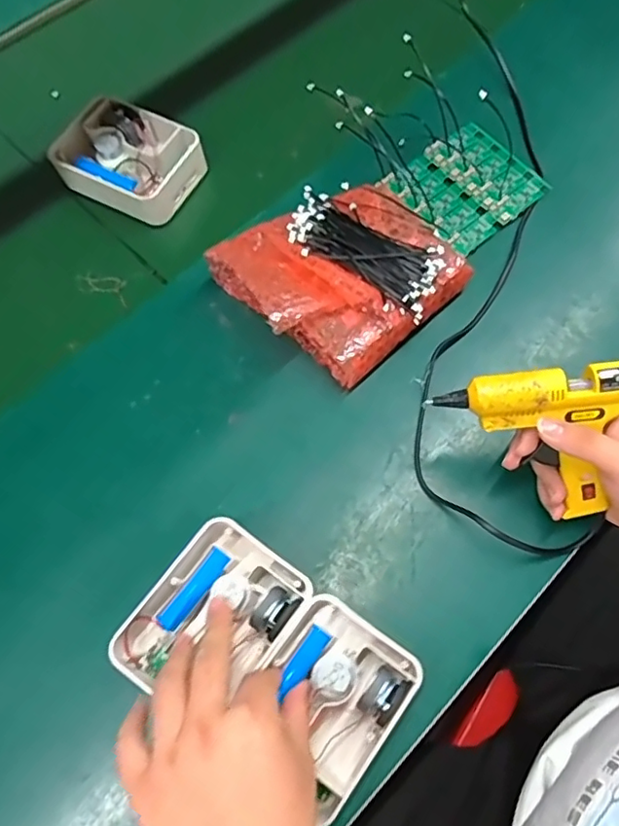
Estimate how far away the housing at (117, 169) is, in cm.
60.2
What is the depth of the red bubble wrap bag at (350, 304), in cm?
54.4
